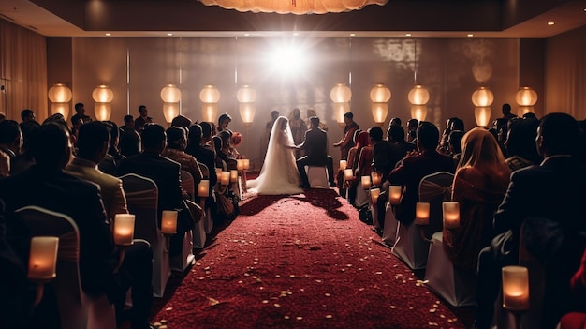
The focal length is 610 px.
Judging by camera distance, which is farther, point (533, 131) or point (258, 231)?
point (258, 231)

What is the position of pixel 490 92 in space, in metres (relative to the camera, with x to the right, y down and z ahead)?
(4.53, -1.66, 14.04)

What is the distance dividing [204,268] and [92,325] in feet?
6.97

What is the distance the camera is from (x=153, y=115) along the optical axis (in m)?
14.8

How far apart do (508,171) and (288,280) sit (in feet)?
5.79

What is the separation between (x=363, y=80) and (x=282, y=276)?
10898 mm

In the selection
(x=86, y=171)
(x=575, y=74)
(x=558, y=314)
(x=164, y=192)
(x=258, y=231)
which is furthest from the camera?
(x=575, y=74)

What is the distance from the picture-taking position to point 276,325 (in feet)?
11.4

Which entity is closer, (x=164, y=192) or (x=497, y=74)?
(x=164, y=192)

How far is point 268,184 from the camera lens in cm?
1016

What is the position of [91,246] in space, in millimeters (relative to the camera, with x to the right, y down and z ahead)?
(-890, 363, 2691)

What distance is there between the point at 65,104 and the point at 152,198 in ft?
36.3

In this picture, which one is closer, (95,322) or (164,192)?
(95,322)

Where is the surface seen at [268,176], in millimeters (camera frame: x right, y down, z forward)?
(-417, 205, 10258)

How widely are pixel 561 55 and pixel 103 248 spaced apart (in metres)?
13.2

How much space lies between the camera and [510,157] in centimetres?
377

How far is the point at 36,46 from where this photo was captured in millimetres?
13641

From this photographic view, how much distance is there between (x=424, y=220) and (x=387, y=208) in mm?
1766

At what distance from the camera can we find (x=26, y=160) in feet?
14.5

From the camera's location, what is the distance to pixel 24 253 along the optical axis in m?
2.28

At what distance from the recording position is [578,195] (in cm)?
266

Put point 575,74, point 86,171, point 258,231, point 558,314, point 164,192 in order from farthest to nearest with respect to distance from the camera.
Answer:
point 575,74 > point 258,231 > point 164,192 > point 86,171 > point 558,314

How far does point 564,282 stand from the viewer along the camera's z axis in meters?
2.44
